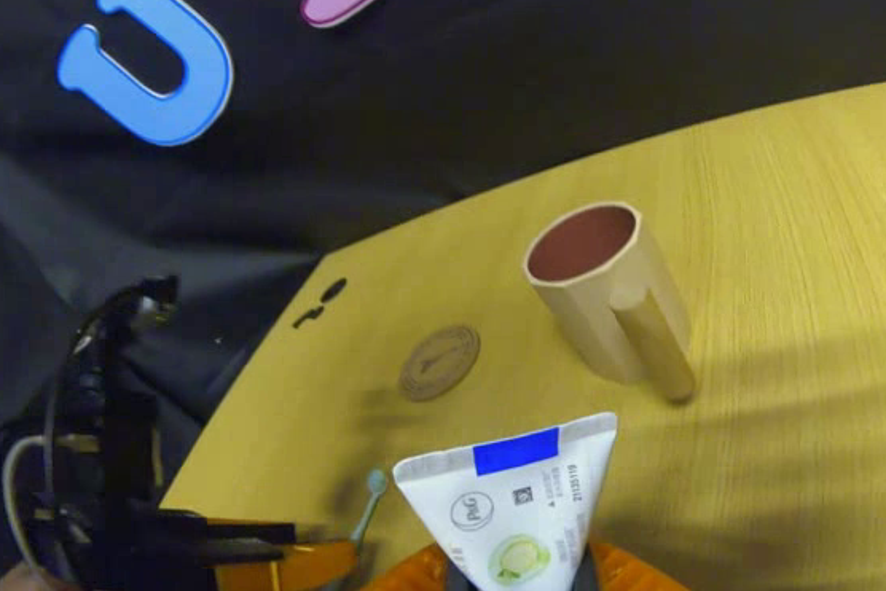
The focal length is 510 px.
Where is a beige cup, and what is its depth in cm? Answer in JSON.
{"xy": [609, 274], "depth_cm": 27.2}
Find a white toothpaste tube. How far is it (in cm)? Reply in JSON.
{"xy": [502, 494], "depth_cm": 11.4}
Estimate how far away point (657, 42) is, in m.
0.427
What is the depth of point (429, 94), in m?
0.528
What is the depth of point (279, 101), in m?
0.543
